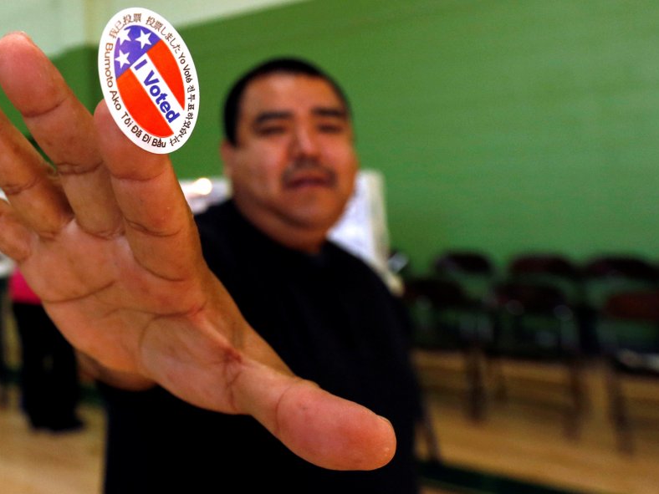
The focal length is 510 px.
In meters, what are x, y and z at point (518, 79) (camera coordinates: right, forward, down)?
(1.59, 4.41, -1.42)

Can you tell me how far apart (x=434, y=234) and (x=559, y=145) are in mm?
1281

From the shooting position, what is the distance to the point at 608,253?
408 cm

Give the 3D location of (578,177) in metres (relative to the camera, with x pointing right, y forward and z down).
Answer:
(1.99, 4.19, -0.56)

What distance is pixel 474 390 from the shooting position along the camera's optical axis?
3075mm

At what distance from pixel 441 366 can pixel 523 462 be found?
1.51 meters

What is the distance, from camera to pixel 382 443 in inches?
9.2

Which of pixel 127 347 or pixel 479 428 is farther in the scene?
pixel 479 428

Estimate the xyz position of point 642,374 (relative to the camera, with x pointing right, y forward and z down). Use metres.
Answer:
(1.49, 2.50, 0.61)

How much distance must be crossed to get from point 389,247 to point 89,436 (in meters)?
3.17

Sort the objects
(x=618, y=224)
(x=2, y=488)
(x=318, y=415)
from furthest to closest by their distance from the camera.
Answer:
(x=618, y=224), (x=2, y=488), (x=318, y=415)

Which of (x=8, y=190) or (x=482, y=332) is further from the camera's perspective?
(x=482, y=332)

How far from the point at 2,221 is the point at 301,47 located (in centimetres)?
454

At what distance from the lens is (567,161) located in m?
4.23

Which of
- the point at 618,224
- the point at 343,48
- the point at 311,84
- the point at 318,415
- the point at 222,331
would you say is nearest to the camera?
the point at 318,415

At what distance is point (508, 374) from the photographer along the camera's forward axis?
376 cm

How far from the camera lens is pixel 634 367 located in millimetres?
2575

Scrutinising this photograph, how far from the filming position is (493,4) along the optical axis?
4351 mm

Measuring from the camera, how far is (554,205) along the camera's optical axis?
4314 mm

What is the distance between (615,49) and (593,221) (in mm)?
1295

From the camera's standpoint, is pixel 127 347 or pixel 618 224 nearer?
pixel 127 347

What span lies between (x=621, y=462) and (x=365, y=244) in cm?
162

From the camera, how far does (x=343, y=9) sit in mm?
748
